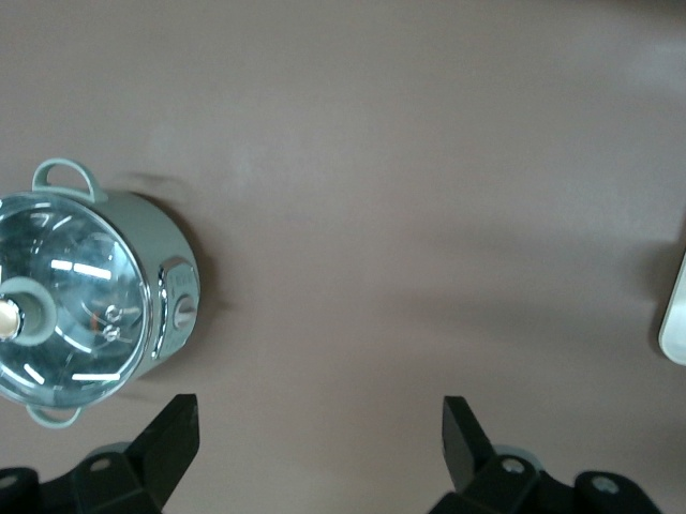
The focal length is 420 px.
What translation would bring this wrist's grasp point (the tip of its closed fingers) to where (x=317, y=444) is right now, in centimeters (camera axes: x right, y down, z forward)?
(-3.1, 20.0, 42.7)

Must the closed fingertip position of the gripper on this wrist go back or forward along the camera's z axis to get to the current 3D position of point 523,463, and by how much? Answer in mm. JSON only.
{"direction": "back", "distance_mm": 60}

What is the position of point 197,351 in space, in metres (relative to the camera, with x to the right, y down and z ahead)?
(-0.210, 0.128, 0.586)

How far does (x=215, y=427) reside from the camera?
602 mm

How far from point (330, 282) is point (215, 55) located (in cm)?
32.5

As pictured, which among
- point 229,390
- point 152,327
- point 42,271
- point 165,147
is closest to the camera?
point 152,327

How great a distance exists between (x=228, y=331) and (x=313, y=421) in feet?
0.572

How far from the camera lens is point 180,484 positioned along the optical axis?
622 millimetres

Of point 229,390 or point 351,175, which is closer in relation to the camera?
point 351,175

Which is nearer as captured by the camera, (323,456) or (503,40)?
(503,40)

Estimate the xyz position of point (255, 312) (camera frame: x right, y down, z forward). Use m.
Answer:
(-0.124, 0.069, 0.569)

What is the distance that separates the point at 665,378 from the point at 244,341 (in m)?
0.557

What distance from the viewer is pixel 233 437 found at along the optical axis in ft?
1.973

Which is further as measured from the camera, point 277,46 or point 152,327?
point 277,46

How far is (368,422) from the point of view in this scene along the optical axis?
0.579 metres

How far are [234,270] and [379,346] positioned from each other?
22.3 centimetres

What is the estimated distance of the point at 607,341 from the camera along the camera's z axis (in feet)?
1.749

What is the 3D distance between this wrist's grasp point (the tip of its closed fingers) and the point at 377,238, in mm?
390

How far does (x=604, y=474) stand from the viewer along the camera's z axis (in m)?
0.100

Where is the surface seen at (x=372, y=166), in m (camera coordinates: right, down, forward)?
(0.033, -0.121, 0.527)

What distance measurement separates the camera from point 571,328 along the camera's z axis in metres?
0.535

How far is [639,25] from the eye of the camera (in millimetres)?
477

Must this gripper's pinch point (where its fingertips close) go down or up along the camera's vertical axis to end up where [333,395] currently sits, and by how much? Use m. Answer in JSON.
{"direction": "down", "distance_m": 0.124}

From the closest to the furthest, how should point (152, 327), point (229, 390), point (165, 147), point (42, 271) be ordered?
point (152, 327) → point (42, 271) → point (165, 147) → point (229, 390)

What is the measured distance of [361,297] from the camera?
553 millimetres

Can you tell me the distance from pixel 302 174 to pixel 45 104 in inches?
14.19

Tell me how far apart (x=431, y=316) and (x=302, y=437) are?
25.3 cm
